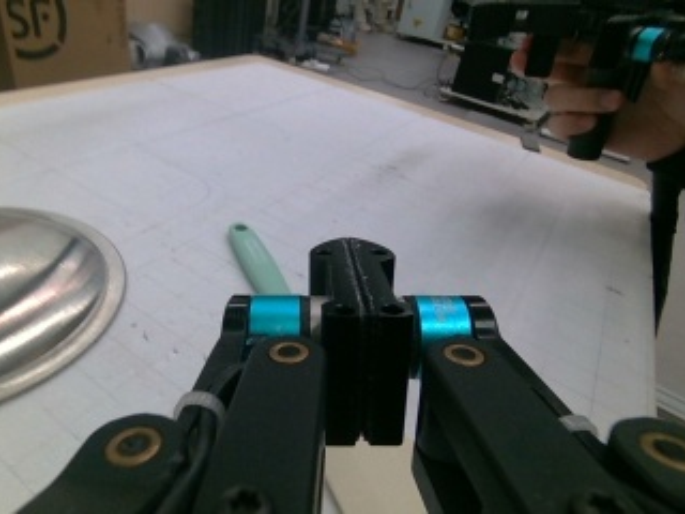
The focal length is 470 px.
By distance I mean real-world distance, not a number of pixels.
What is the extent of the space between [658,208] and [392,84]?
10.710ft

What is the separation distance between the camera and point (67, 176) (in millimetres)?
302

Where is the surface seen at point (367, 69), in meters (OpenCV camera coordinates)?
(0.189, -1.491, 3.720)

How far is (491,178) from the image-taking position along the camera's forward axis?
0.449m

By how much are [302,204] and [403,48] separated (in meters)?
4.906

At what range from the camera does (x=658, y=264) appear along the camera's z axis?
38.7 centimetres

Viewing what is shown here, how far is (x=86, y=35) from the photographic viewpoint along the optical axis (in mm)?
1699

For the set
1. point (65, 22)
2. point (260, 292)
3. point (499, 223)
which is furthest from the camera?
point (65, 22)

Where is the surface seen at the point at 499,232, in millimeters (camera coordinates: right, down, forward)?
(117, -18, 359)

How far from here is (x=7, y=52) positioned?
4.784 feet

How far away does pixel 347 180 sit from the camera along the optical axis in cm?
38.1

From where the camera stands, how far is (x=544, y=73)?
34.6 cm

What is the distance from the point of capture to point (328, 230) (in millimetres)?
312

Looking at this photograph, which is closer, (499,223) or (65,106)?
(499,223)

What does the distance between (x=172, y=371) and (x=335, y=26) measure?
489.8 cm

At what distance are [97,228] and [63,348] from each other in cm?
9.8

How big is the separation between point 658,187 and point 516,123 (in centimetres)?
301.7

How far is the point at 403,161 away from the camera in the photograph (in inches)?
17.35

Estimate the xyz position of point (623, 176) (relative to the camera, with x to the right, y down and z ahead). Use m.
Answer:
(0.306, -0.088, 0.533)

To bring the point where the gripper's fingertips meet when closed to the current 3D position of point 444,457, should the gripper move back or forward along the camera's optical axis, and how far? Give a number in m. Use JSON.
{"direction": "back", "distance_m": 0.042}

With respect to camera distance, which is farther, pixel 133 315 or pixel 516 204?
pixel 516 204

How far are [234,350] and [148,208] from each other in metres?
0.244

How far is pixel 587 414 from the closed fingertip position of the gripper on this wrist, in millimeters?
170

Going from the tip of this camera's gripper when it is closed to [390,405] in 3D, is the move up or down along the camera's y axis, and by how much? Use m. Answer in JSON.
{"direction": "down", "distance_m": 0.017}

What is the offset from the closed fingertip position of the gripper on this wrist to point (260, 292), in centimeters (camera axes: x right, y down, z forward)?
(-4.3, 1.1, 12.7)

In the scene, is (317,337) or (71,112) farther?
(71,112)

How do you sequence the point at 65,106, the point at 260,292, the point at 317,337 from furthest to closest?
the point at 65,106 → the point at 260,292 → the point at 317,337
